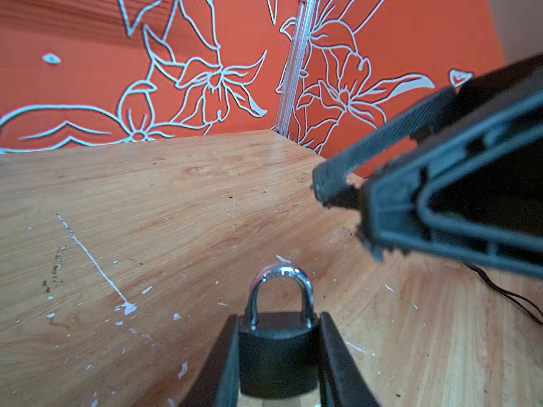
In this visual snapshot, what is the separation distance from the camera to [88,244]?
0.265 meters

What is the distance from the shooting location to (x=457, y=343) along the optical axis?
25.3 cm

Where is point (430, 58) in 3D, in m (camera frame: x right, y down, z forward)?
(0.354, -0.302, 0.489)

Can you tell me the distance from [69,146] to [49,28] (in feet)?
0.587

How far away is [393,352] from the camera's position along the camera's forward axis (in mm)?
232

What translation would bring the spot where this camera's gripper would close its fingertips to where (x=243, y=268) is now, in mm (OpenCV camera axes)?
(-35, 26, 186)

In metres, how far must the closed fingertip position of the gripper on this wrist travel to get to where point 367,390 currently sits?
0.044

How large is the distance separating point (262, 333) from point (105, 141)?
0.550 meters

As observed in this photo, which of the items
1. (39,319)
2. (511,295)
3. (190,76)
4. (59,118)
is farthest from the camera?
(190,76)

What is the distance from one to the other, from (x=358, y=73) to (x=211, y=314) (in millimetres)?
644

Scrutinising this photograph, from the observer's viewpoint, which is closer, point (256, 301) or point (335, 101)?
point (256, 301)

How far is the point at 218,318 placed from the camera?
0.744 feet

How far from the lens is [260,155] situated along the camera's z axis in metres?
0.570

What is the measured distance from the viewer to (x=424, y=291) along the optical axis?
30.6 centimetres

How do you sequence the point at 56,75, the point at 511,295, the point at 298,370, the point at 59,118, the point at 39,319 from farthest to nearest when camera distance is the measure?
the point at 59,118
the point at 56,75
the point at 511,295
the point at 39,319
the point at 298,370

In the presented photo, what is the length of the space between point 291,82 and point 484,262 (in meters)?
0.787

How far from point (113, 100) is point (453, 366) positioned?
64.8cm

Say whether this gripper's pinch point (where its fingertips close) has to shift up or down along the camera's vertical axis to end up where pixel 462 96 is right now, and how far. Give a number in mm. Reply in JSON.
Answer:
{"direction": "up", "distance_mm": 95}

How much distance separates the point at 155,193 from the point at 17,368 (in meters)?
0.229

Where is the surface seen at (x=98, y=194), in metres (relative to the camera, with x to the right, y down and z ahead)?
(-0.250, -0.013, 0.337)

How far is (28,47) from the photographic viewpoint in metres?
0.353

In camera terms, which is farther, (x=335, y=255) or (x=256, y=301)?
(x=335, y=255)

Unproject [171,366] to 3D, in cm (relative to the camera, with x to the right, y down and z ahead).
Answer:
(-8.0, 12.2, 18.9)

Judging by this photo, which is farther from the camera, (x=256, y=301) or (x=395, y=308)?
(x=395, y=308)

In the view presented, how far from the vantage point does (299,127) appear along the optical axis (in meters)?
0.786

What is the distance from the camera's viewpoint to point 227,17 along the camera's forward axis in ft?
1.727

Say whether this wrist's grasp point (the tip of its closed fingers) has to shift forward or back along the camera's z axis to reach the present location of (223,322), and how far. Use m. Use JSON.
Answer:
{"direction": "forward", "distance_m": 0.129}
